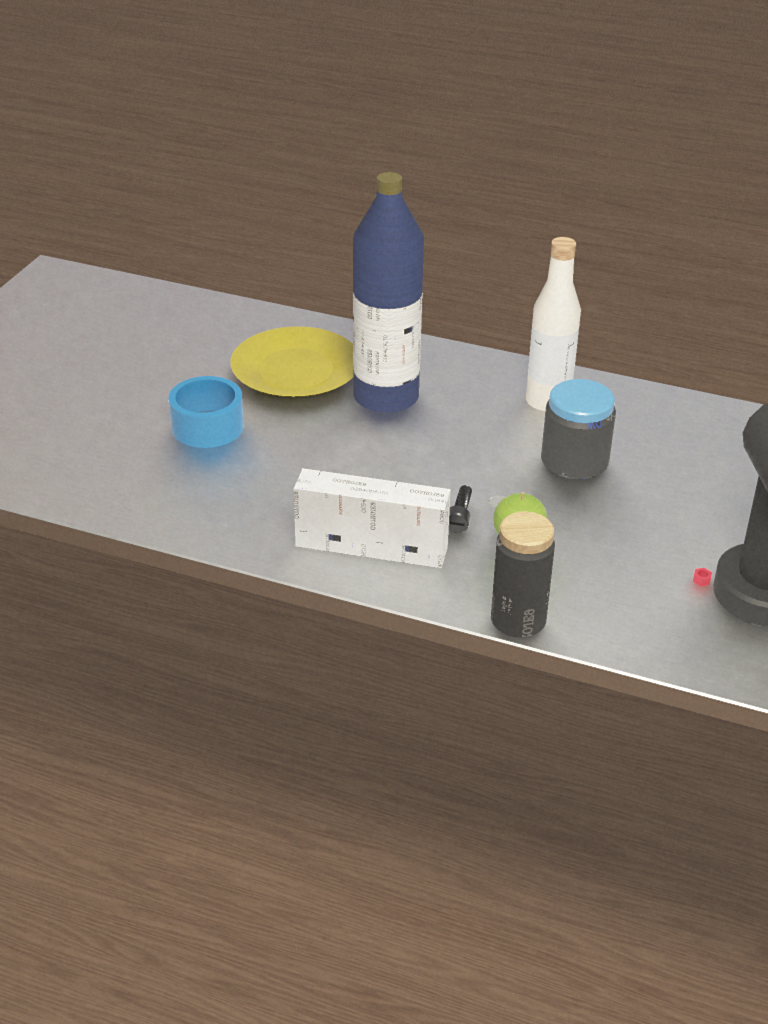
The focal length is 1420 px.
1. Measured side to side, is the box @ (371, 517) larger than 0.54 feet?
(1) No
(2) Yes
1
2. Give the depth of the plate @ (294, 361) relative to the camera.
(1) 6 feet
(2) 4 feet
1
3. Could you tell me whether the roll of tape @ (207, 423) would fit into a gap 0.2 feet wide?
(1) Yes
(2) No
2
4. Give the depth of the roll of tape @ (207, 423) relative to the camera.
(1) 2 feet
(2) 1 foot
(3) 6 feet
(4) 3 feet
3
